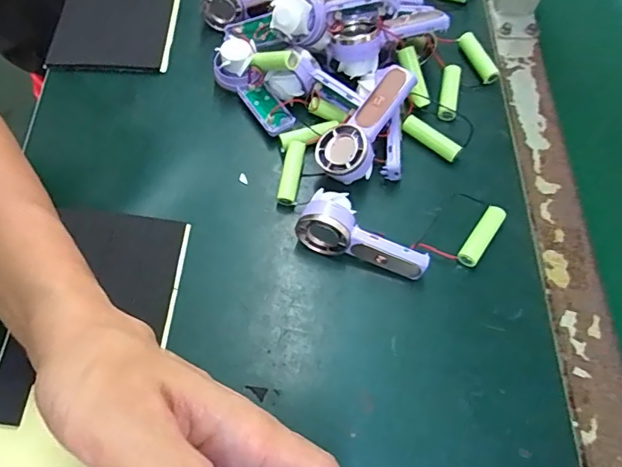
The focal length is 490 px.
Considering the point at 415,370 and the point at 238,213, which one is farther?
the point at 238,213

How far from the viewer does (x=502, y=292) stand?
36.0 cm

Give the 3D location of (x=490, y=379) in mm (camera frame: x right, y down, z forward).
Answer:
(118, 96, 334)

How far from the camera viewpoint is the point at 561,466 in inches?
12.23

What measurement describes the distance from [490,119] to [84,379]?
38.1cm

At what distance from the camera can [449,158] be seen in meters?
0.410

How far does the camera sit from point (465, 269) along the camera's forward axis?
36.4cm

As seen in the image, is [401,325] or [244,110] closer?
[401,325]

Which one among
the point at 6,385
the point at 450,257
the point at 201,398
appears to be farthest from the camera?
the point at 450,257

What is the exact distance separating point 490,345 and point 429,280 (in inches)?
2.31

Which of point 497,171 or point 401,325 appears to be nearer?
point 401,325

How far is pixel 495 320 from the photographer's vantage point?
0.352m

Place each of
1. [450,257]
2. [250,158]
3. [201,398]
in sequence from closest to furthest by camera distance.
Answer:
[201,398], [450,257], [250,158]

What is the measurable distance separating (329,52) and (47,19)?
0.398 m

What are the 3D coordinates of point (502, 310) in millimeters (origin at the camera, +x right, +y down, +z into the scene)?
(134, 54, 354)

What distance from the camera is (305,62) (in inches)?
15.61

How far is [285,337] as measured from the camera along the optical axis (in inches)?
13.22

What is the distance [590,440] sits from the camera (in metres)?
0.321

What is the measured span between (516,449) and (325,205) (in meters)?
0.195

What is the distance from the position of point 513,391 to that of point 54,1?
631 mm

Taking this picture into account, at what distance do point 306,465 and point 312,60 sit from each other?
0.998ft

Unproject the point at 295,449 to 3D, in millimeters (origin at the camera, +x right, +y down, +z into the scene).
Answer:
(-7, 90, 205)

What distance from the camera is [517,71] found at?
46.0 cm
